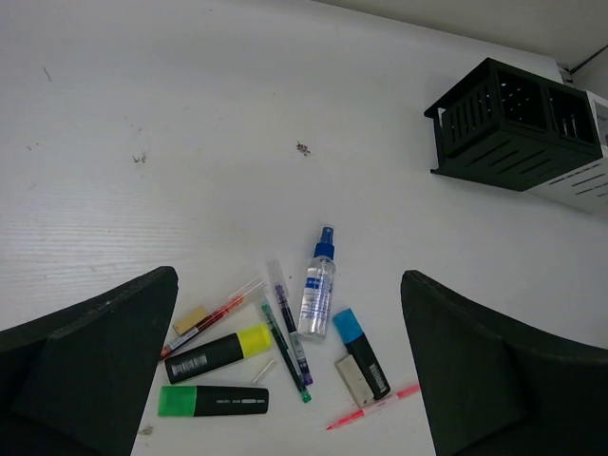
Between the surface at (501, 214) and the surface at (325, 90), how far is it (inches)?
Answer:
Best guess: 13 inches.
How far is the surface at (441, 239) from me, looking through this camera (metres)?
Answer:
It's 0.52 metres away.
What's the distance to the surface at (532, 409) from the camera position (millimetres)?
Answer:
65 millimetres.
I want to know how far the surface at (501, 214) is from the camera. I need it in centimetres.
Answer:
The depth is 58 centimetres.
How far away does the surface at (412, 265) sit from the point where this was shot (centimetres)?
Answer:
Estimated at 49 centimetres.
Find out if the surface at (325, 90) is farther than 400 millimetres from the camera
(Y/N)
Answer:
Y
